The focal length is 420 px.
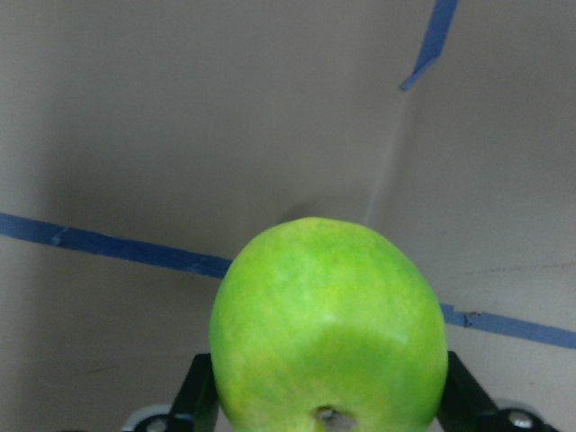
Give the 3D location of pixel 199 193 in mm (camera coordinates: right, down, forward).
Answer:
(-41, -11, 187)

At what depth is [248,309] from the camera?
118mm

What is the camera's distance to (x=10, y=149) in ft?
0.575

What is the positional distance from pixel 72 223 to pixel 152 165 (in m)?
0.044

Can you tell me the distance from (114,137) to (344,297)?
124mm

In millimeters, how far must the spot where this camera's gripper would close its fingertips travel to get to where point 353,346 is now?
56

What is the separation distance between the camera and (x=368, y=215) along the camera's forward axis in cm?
19.8

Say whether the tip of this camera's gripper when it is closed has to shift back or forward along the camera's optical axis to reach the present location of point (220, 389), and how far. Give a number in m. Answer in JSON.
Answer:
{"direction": "back", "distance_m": 0.036}

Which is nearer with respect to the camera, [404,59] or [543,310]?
[404,59]

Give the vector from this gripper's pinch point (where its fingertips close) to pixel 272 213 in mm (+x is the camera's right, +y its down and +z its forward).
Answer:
(-21, -59, 32)

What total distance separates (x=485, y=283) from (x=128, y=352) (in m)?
0.179

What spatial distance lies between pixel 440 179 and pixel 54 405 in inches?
8.45

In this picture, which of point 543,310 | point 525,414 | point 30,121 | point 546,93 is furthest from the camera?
point 543,310

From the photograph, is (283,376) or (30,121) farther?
(30,121)

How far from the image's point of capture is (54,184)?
0.590 feet

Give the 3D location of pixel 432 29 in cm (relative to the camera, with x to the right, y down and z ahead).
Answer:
(6.3, -8.3, 18.4)

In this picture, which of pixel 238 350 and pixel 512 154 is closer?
pixel 238 350

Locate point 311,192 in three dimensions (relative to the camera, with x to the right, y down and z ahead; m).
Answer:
(0.010, -0.012, 0.192)

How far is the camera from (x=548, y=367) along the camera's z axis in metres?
0.226

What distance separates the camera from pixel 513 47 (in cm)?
18.9

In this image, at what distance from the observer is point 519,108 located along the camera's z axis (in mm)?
195

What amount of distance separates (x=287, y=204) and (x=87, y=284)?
0.098 metres

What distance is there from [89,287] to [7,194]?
53 mm

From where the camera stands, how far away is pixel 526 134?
19.8cm

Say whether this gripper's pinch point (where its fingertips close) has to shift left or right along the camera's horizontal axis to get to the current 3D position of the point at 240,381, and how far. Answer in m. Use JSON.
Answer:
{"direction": "left", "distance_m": 0.028}

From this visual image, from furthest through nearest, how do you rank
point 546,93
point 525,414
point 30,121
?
point 546,93 > point 30,121 > point 525,414

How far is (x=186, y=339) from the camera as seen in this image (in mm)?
201
